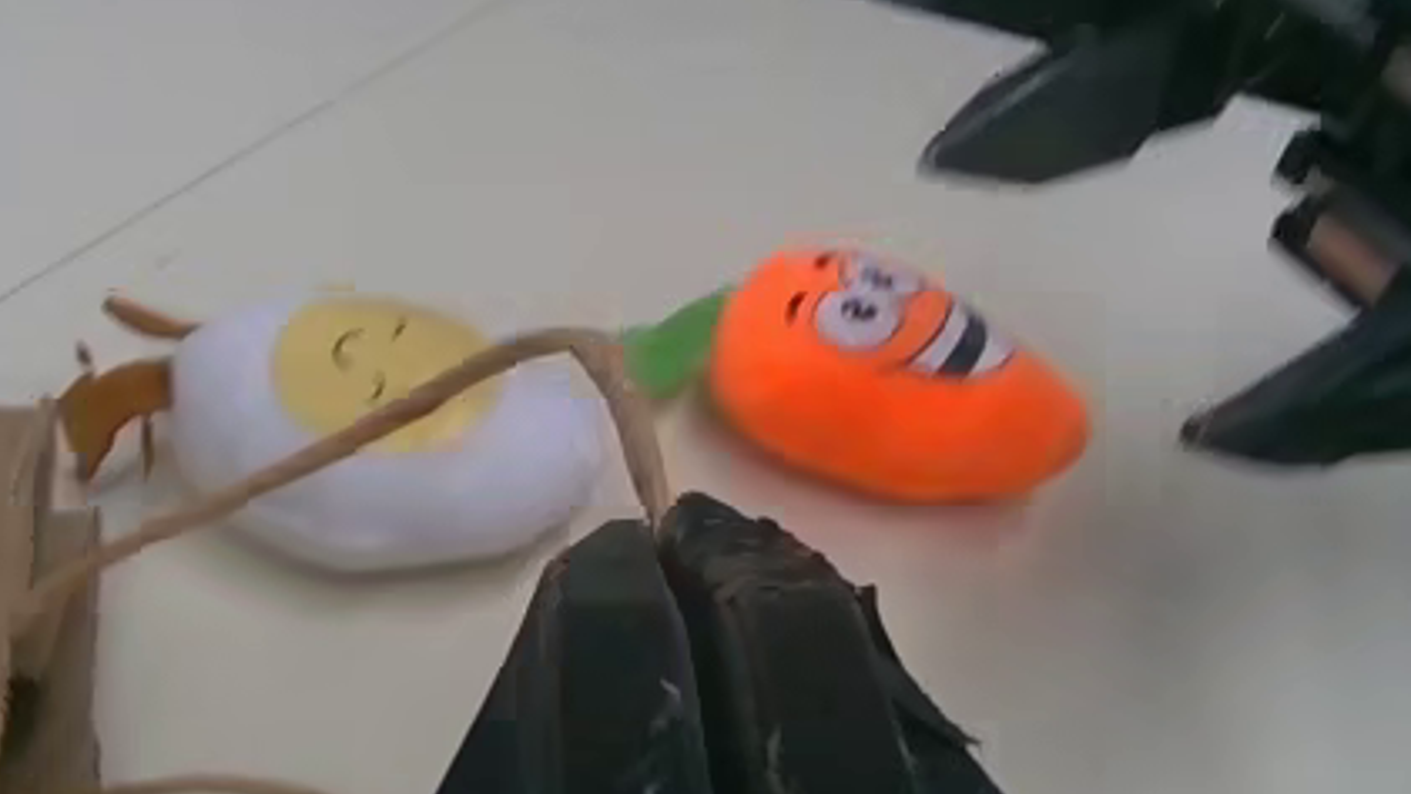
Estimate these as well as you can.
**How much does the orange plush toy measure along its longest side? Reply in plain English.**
Approximately 8.4 centimeters.

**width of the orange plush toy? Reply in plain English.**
5.2 centimeters, roughly.

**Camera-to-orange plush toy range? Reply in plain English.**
Close to 30.8 centimeters.

